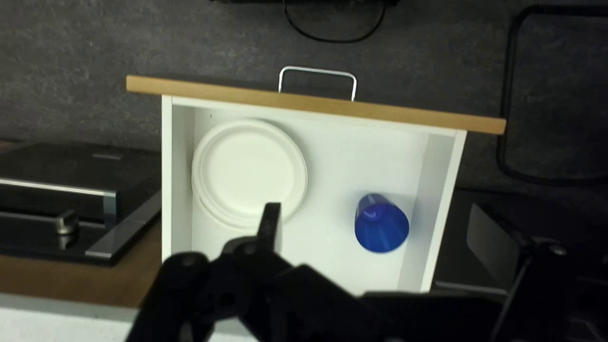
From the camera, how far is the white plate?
54.6 centimetres
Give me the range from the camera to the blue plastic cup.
49.5 centimetres
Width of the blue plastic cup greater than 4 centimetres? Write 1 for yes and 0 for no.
1
